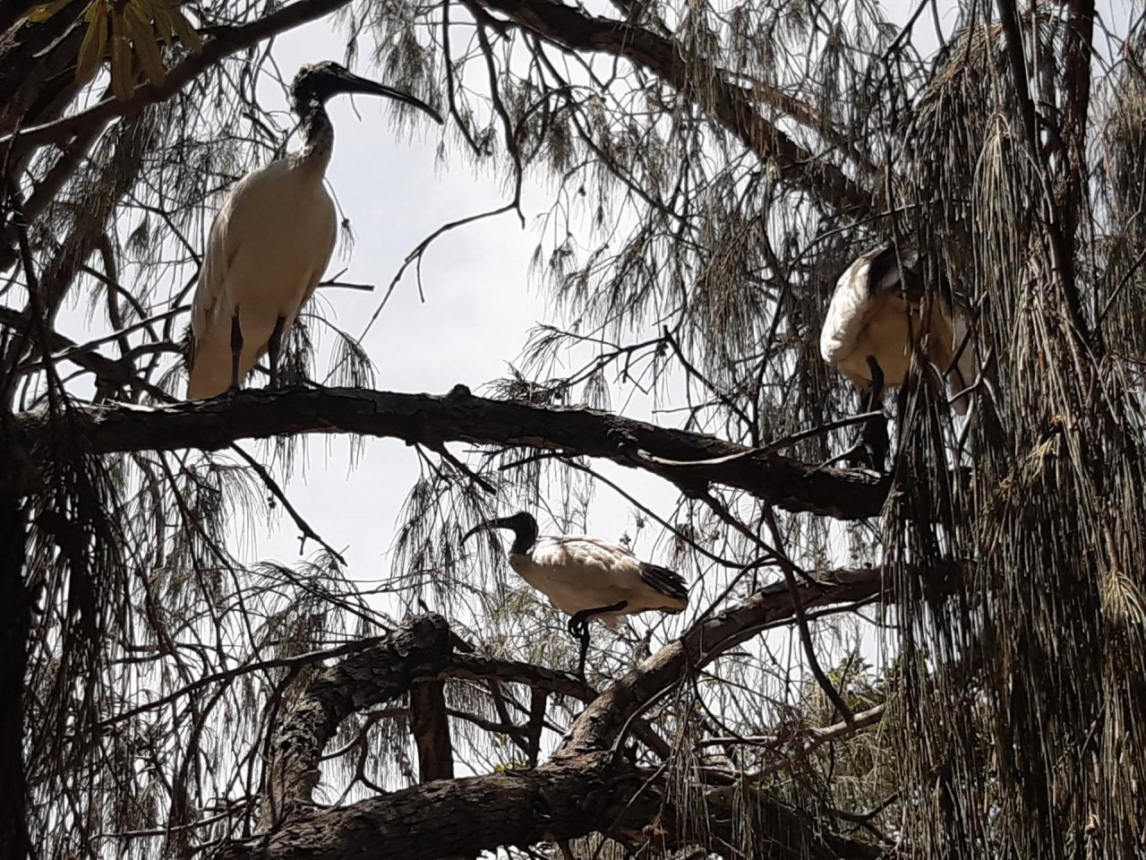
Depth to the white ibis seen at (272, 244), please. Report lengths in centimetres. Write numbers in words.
three hundred two centimetres
